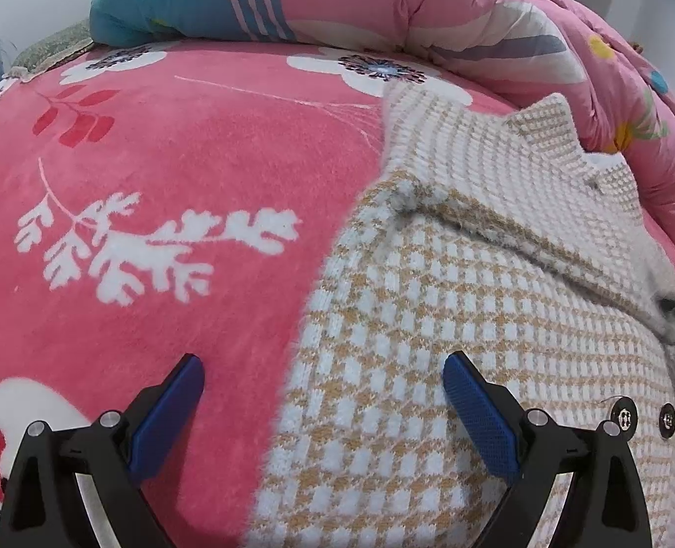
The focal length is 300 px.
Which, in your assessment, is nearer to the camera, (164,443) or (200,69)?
(164,443)

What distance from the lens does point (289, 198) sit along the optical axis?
0.154 meters

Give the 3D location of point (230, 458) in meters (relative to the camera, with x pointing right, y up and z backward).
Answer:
(-0.035, -0.062, -0.084)

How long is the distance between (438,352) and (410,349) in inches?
0.49

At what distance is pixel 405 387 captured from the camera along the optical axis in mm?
98

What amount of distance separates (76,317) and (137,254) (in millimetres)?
42

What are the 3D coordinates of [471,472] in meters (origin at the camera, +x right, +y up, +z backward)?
(0.048, -0.069, -0.083)

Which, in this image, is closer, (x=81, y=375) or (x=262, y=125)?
(x=81, y=375)

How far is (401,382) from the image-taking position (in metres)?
0.098

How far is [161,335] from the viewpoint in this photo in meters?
0.102

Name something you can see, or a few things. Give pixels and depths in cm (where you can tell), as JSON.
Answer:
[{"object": "rolled pink quilt", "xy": [544, 33]}, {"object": "pink flowered blanket", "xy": [164, 166], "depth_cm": 15.5}]

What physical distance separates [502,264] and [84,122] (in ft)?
1.146

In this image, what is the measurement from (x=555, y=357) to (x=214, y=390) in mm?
149

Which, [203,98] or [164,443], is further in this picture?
[203,98]

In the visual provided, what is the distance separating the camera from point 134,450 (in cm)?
5.5

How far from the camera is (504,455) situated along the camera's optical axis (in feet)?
0.203

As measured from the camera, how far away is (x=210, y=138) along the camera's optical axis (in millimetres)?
177

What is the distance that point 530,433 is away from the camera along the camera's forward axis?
2.43 inches
